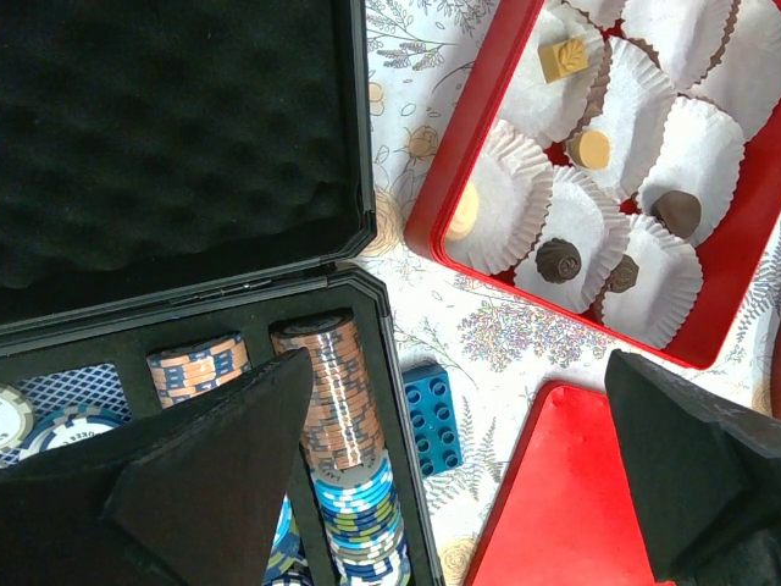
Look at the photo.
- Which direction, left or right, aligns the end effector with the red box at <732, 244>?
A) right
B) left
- A) right
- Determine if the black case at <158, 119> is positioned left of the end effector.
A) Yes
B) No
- A) Yes
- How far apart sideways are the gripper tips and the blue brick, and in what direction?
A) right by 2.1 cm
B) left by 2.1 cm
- B) left by 2.1 cm
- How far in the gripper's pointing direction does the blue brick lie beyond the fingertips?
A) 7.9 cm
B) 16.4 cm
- A) 7.9 cm
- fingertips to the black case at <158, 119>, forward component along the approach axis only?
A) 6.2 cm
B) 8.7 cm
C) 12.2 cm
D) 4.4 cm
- B) 8.7 cm
